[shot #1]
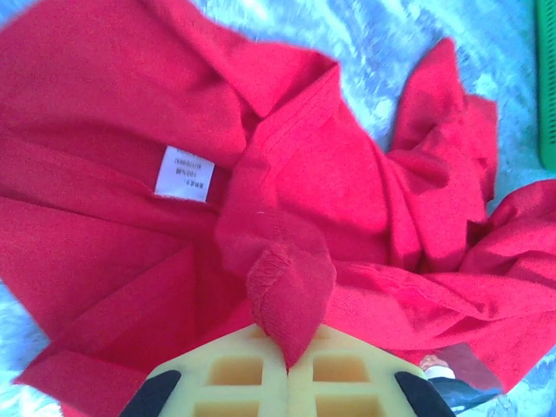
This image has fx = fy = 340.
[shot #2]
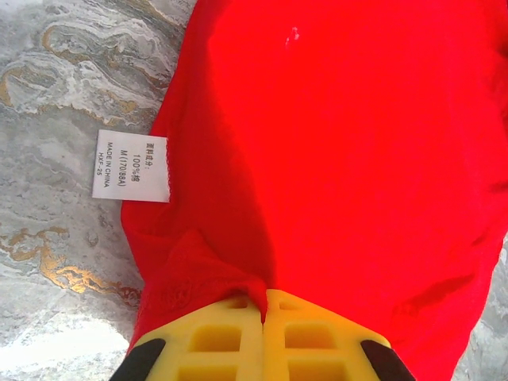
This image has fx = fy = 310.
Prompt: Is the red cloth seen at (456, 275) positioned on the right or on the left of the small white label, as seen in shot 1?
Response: right

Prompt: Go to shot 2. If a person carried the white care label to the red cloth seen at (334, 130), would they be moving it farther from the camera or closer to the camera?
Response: farther

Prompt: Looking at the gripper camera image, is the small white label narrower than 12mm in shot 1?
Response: no

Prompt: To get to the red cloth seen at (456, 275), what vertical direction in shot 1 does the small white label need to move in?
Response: down

